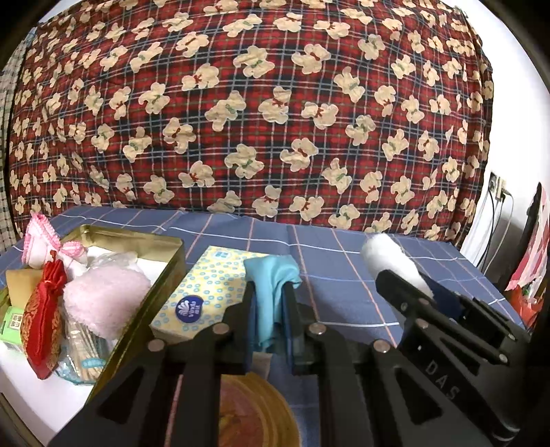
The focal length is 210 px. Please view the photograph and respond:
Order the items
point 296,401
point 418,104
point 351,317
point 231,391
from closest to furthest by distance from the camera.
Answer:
point 231,391 < point 296,401 < point 351,317 < point 418,104

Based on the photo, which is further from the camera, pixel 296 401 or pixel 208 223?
pixel 208 223

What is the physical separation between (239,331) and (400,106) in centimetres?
53.2

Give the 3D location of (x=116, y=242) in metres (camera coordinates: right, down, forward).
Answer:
(-0.220, 0.010, 0.246)

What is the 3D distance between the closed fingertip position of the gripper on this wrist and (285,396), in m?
0.095

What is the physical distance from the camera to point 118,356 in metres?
0.094

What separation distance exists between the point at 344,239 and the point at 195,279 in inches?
13.32

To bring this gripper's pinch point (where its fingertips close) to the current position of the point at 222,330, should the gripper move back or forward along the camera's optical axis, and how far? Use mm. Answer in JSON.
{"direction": "back", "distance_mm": 57}

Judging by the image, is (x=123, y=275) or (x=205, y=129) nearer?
(x=123, y=275)

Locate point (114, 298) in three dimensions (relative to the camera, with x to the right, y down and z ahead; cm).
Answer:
(-11.4, 4.6, 11.9)

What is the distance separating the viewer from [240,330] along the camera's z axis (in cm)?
7.6

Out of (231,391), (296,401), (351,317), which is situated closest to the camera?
(231,391)

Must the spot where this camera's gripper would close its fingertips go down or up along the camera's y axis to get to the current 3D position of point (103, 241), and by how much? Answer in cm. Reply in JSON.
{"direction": "up", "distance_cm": 2.5}

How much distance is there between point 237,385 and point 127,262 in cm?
18.9

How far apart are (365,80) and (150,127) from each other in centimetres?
45.6

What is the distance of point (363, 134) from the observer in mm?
377

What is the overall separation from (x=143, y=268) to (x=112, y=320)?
14.2 centimetres

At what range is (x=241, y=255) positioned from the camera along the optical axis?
21.7cm

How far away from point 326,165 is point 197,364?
1.393 feet

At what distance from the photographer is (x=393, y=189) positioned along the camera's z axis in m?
0.437

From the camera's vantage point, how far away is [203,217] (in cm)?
42.1

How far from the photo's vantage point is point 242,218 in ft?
1.430

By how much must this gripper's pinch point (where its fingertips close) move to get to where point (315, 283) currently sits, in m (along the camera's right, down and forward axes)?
(0.063, 0.031, 0.148)

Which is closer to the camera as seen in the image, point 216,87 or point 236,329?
point 236,329

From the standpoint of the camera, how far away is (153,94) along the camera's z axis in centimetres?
30.2

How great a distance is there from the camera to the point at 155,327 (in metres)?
0.125

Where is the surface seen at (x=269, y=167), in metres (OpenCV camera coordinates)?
(0.001, -0.136, 0.404)
